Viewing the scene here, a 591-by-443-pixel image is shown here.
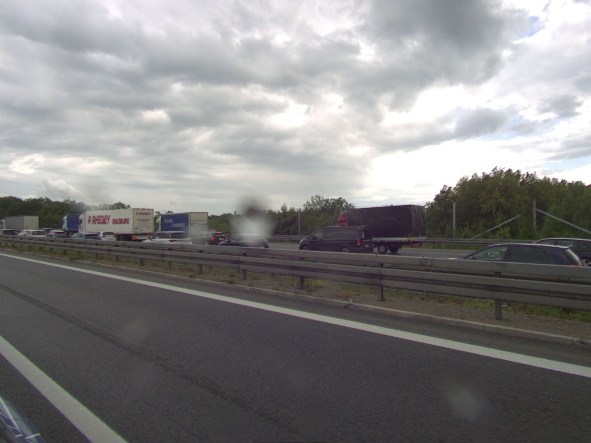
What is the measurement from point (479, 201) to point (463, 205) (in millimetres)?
2437

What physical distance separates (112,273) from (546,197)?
56.3m

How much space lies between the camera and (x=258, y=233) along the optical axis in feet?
166

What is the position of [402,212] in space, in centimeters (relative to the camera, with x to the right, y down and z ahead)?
(704, -60, 2420)

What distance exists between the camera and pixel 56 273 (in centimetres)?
1191

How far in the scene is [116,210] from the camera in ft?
144

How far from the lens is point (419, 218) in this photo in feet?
77.5

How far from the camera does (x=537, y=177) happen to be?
53.0m

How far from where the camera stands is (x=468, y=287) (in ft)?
18.5

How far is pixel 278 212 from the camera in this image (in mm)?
59753

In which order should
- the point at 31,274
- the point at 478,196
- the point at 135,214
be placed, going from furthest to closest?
the point at 478,196, the point at 135,214, the point at 31,274

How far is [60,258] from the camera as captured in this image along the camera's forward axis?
16.6 metres

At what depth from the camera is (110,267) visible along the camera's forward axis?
13.1 meters

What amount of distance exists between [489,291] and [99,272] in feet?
37.7

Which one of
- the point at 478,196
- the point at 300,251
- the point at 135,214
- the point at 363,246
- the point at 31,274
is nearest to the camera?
the point at 300,251

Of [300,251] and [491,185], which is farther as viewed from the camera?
[491,185]

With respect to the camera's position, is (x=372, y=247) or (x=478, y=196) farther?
(x=478, y=196)

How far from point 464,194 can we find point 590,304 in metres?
60.4

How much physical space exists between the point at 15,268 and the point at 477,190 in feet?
189

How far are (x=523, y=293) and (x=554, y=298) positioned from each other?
0.35 metres

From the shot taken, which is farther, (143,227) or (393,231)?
(143,227)

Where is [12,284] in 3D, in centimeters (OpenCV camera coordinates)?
(-730, 158, 951)

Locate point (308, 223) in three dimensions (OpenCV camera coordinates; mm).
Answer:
(1576, 253, 43621)
